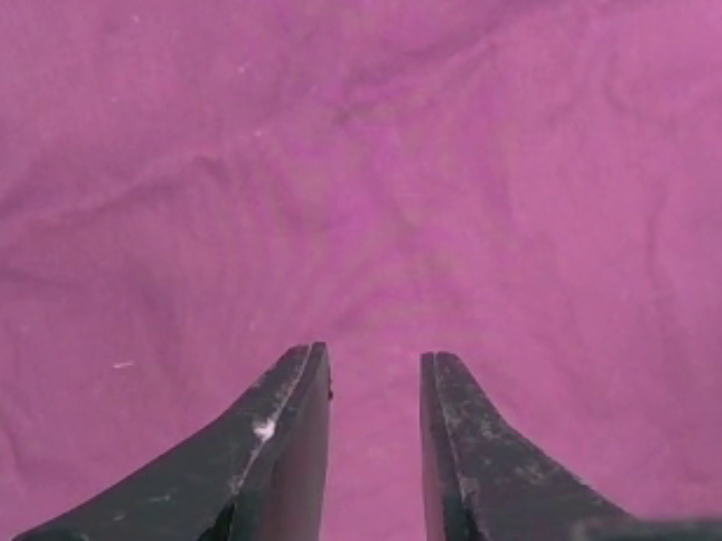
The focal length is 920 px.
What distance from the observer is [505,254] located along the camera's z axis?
0.385 meters

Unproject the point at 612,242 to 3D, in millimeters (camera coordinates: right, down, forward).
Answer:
(112, -13, 402)

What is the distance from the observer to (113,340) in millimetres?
337

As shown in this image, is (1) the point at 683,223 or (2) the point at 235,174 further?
(1) the point at 683,223

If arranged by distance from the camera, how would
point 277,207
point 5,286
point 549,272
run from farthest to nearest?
point 549,272
point 277,207
point 5,286

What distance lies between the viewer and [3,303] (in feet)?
1.056

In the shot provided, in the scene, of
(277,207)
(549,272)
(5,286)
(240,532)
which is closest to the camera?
(240,532)

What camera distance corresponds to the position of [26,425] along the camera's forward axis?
33.1 cm

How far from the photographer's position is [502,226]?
382 millimetres

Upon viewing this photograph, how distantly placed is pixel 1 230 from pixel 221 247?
0.248 ft

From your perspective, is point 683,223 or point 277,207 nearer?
point 277,207

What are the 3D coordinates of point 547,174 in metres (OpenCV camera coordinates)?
(0.079, -0.041, 0.385)

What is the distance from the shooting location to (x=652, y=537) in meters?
0.035

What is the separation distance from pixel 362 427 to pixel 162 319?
93 millimetres

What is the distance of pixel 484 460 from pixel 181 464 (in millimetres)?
31

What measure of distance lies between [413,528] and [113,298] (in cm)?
16.1

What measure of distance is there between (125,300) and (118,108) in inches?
2.69

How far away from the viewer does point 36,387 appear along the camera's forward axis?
33.0cm

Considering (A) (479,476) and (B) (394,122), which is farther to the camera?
(B) (394,122)

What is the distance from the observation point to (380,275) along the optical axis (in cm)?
36.8

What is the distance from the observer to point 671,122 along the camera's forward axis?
1.317ft

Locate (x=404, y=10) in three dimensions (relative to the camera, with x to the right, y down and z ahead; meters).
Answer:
(0.017, -0.100, 0.351)

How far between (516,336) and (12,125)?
21.5 cm
